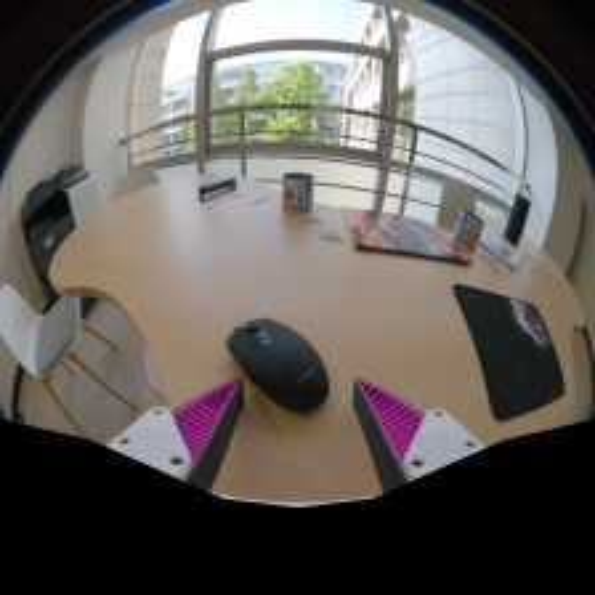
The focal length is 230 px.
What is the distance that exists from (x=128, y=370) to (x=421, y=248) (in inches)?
56.09

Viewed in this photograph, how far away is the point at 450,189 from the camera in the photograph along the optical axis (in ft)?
3.73

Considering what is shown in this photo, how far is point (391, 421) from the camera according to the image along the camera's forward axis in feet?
0.33

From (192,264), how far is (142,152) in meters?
2.33

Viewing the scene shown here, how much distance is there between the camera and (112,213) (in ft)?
1.96

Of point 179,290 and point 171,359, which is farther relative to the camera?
point 179,290

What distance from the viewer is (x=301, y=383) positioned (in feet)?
0.57

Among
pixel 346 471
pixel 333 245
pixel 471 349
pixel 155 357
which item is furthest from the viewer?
pixel 333 245

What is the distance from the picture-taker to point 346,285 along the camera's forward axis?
319mm

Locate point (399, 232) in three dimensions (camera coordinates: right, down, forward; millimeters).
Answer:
(221, -140, 458)

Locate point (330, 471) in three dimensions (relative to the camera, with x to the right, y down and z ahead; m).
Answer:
(0.026, 0.139, 0.144)

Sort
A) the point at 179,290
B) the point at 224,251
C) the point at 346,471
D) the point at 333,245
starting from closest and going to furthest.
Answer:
the point at 346,471 < the point at 179,290 < the point at 224,251 < the point at 333,245

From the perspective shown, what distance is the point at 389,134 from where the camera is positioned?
132.7 centimetres

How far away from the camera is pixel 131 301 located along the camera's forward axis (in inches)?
10.84

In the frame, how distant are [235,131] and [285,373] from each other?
78.45 inches

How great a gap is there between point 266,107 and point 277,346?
6.026ft

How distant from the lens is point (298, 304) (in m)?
0.29

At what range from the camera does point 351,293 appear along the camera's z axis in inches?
12.08

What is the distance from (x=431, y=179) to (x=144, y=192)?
77.88 inches

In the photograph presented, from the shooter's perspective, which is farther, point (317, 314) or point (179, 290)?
point (179, 290)

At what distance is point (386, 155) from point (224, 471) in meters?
1.95

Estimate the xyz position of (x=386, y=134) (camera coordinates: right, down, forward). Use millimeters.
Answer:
(668, -1228, 1335)
